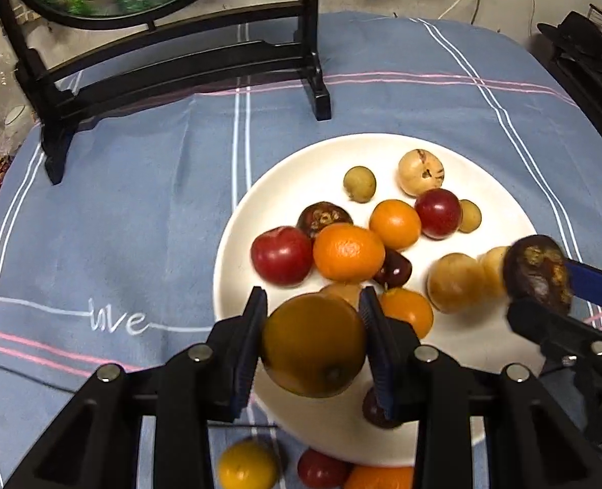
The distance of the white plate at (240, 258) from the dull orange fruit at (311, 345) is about 13.6 centimeters.
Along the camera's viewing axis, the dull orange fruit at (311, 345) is 8.6 centimeters out.
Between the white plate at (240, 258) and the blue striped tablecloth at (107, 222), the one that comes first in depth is the white plate.
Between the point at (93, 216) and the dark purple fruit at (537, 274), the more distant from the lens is the point at (93, 216).
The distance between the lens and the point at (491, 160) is 27.1 centimeters.
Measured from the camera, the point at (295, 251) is 19.5 centimeters away.
